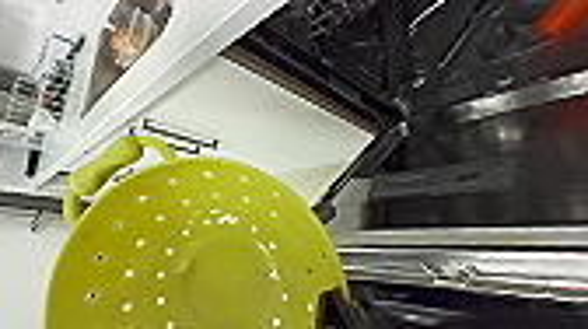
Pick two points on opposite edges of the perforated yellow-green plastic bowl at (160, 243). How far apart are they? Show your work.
True size ≈ 13.3 cm
Endpoints: (68, 243), (330, 243)
Size in the image = 330 − 68 = 262 px
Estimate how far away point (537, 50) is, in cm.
68.7
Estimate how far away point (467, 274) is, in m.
0.325
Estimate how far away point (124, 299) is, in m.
0.170
